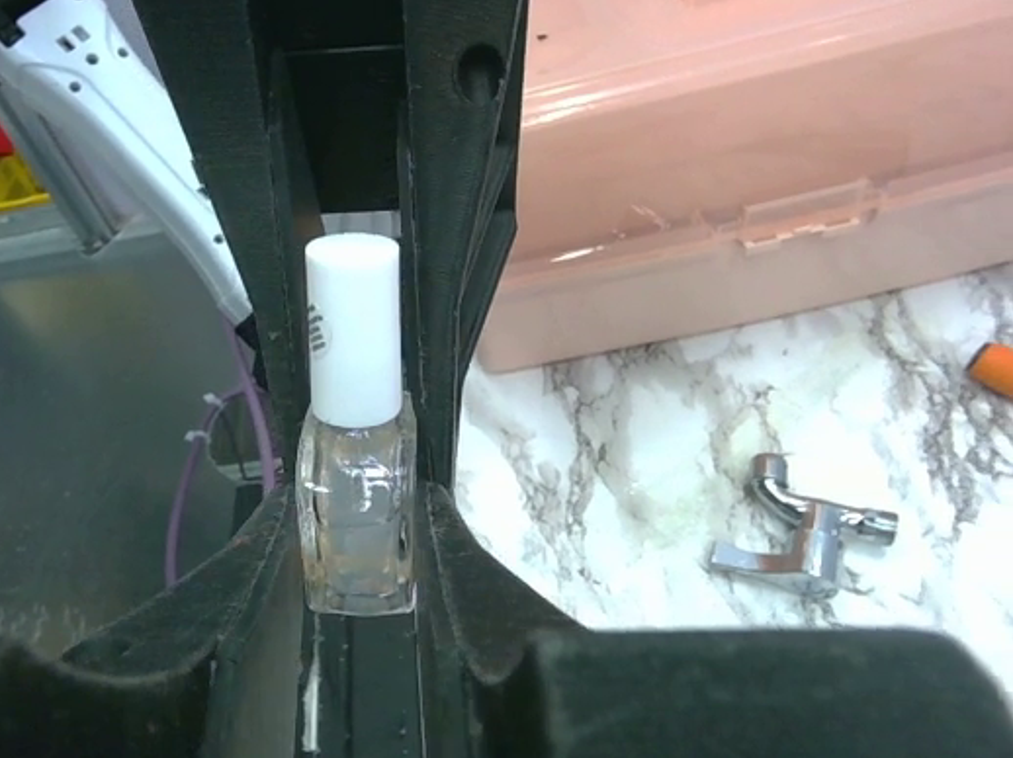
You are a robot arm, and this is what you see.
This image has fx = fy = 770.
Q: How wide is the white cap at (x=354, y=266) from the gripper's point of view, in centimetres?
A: 1.5 cm
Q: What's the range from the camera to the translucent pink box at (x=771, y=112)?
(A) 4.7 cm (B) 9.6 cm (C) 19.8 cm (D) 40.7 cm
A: D
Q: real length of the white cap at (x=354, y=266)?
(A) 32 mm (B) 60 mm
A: A
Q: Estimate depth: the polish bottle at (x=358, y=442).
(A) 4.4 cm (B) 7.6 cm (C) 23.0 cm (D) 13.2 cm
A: D
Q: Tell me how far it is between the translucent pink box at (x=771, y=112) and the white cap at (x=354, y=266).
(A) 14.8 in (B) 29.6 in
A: A
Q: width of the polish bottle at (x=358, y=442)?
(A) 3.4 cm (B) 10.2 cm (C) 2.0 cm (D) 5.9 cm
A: C
